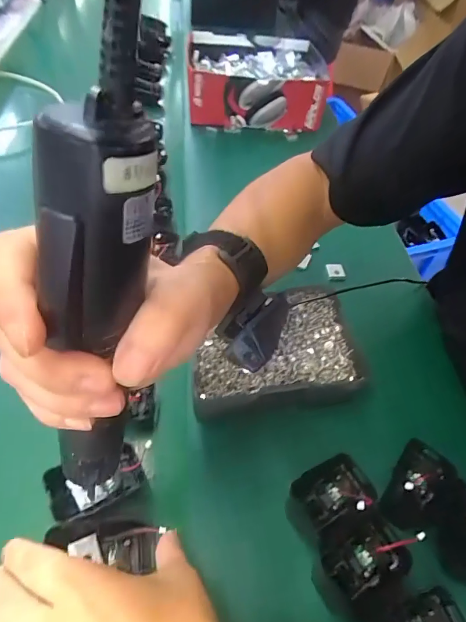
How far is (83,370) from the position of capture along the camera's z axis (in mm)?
152

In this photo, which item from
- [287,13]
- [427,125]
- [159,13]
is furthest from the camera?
[159,13]

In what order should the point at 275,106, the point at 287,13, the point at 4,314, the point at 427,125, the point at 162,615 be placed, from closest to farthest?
1. the point at 4,314
2. the point at 162,615
3. the point at 427,125
4. the point at 275,106
5. the point at 287,13

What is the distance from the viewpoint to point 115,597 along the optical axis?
7.46 inches

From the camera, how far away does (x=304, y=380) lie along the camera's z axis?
0.34m

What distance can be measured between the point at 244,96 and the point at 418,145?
0.46 meters

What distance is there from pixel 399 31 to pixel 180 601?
2510 millimetres

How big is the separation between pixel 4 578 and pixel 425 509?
0.984 ft

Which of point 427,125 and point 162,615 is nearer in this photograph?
point 162,615

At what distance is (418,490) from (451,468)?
3.3cm

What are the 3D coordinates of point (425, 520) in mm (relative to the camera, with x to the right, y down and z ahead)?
(154, 167, 312)

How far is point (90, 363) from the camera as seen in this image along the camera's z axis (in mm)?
155

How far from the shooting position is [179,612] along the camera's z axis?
7.55 inches

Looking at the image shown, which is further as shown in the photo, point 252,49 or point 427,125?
point 252,49

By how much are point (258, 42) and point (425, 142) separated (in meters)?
0.62

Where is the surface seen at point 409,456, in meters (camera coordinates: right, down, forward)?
(0.150, 0.124, 0.333)

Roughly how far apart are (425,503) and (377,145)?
28.6 cm

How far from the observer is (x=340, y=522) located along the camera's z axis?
1.001ft

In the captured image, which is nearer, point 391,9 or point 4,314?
point 4,314

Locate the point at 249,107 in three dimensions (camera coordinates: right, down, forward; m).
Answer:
(0.028, -0.349, 0.669)

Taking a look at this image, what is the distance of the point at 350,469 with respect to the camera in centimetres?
32.0

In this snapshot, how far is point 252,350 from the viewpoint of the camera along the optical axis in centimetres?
26.6

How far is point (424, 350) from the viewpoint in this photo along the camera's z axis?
0.43 meters
